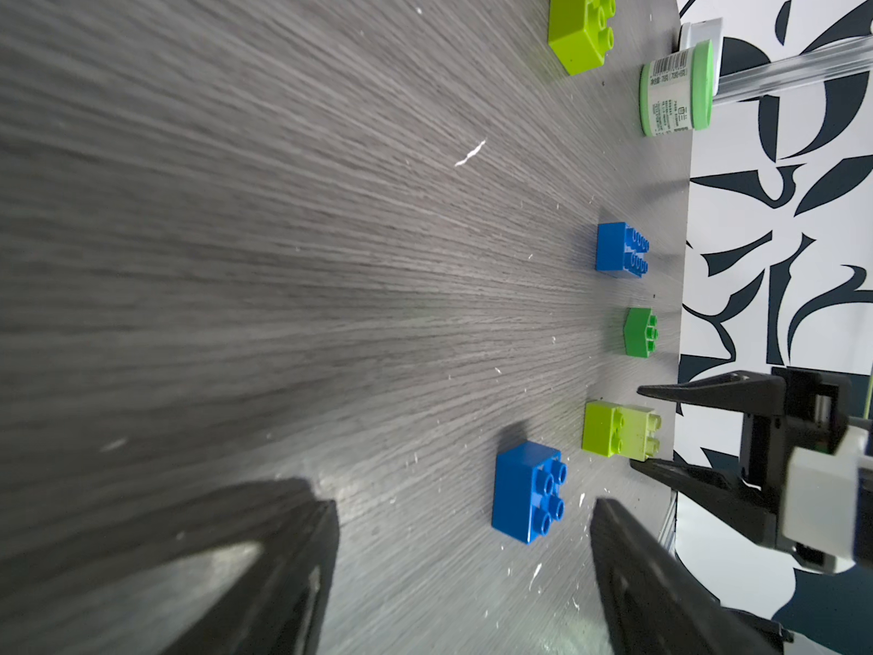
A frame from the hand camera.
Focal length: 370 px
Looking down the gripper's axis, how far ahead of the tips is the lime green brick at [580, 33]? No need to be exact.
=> 15 cm
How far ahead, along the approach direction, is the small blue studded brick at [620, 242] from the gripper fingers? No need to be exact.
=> 18 cm
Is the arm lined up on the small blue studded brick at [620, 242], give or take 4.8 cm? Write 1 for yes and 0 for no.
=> 0
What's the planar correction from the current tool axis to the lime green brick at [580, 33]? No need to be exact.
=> 6 cm right, then 12 cm up
